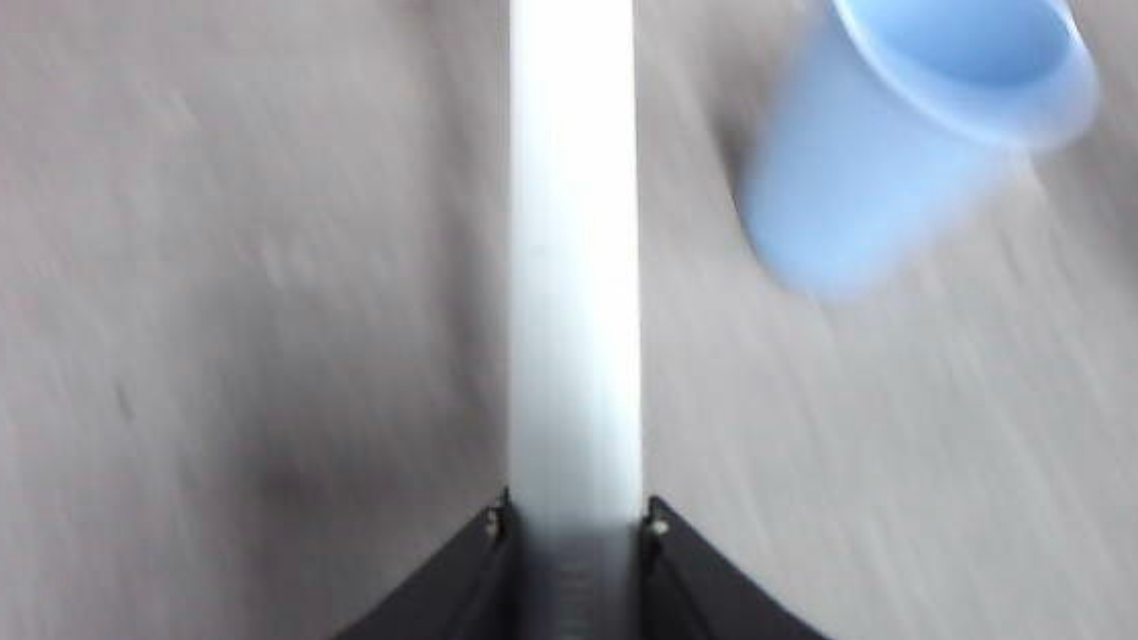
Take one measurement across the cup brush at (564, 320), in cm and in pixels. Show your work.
Real size ≈ 1.7 cm
Edges: (509, 321), (639, 320)
Apparent size = √((639 − 509)² + (321 − 320)²) = 130 px
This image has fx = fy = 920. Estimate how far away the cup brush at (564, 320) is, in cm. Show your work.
Distance = focal length × real size / apparent size = 920 × 1.7 / 130 = 12.0 cm
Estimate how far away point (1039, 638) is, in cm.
30.7
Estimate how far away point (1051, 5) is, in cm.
29.3
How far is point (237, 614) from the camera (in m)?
0.256
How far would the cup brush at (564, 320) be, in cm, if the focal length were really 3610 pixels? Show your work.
Distance = focal length × real size / apparent size = 3610 × 1.7 / 130 = 47.2 cm
